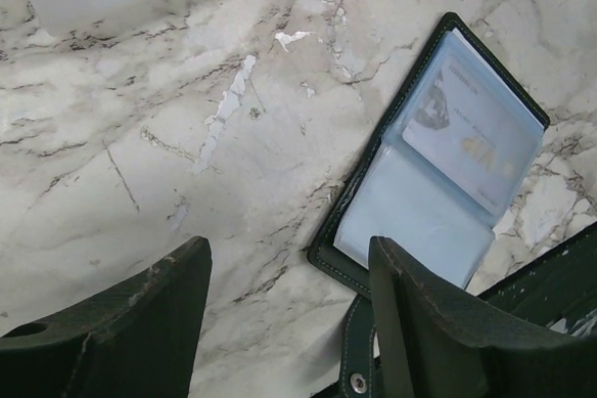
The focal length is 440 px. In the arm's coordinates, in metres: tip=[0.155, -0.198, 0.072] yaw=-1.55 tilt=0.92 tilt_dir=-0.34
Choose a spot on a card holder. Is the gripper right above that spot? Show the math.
Card holder: at (445, 160)
Spot straight below the gripper: (238, 226)
Error right in the image ≈ 0.114 m
Error up in the image ≈ 0.033 m
Image right, in the arm's axes = (cos(yaw), sin(yaw)) = (cos(-1.55), sin(-1.55)) = (0.021, -1.000)
Image up, in the arm's axes = (-sin(yaw), cos(yaw)) = (1.000, 0.021)
Move = error right × image right + error up × image up = 0.114 × (0.021, -1.000) + 0.033 × (1.000, 0.021) = (0.035, -0.113) m
New position = tip + move = (0.155, -0.198) + (0.035, -0.113) = (0.190, -0.311) m
Distance to move = √(0.035² + (-0.113)²) = 0.118 m
Lined up (within 0.02 m)? 0.118 ≥ 0.02, so no
